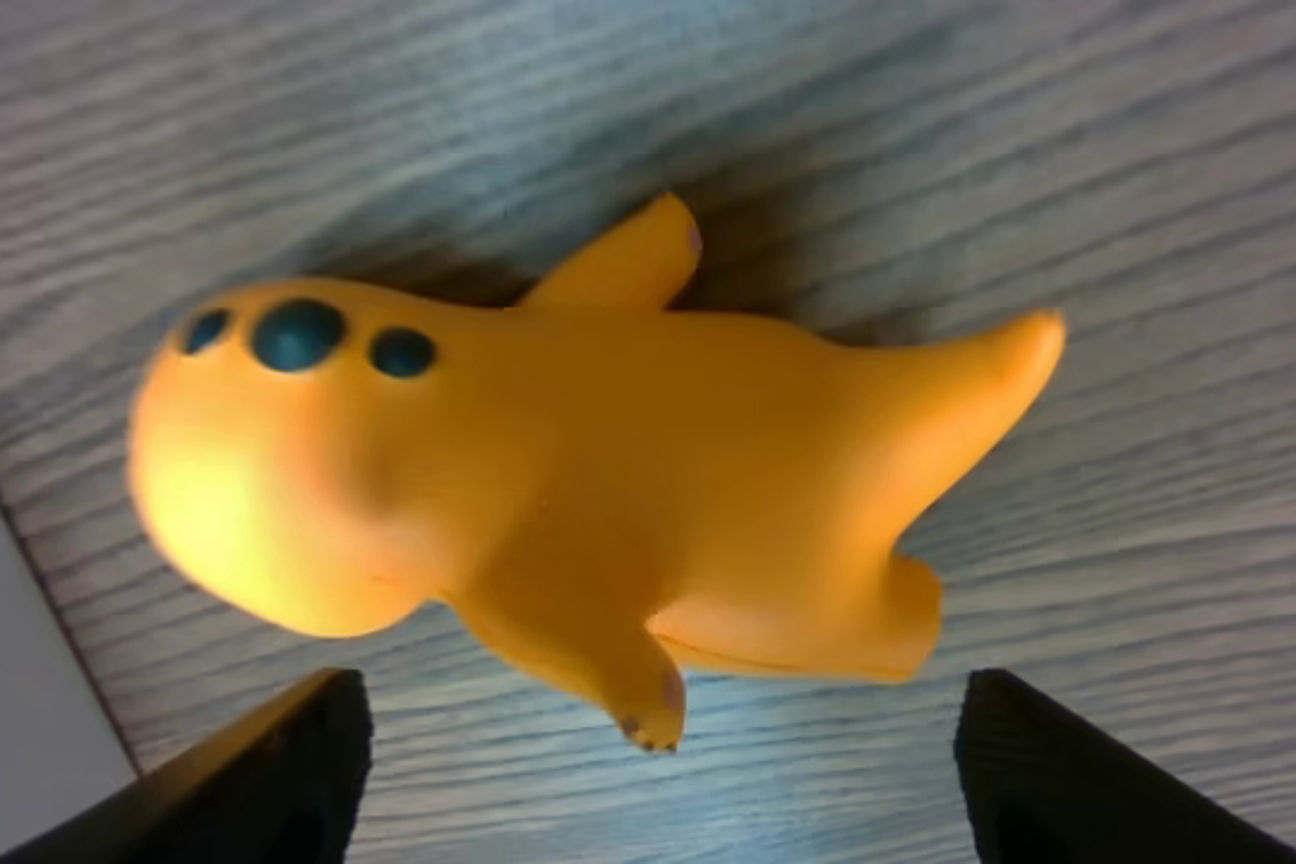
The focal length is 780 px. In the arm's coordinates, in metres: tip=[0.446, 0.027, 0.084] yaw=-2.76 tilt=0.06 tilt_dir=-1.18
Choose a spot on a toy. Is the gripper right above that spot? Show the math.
Toy: at (634, 476)
Where the gripper would land: (649, 703)
Error right in the picture ≈ -0.003 m
Error up in the picture ≈ 0.019 m
Picture right, in the arm's axes = (cos(yaw), sin(yaw)) = (cos(-2.76), sin(-2.76)) = (-0.928, -0.372)
Picture up, in the arm's axes = (-sin(yaw), cos(yaw)) = (0.372, -0.928)
Move = error right × picture right + error up × picture up = -0.003 × (-0.928, -0.372) + 0.019 × (0.372, -0.928) = (0.010, -0.017) m
Target = tip + move = (0.446, 0.027) + (0.010, -0.017) = (0.456, 0.010) m
Distance to move = √(0.010² + (-0.017)²) = 0.01972 m
Lined up (within 0.02 m)? 0.01972 < 0.02, so yes
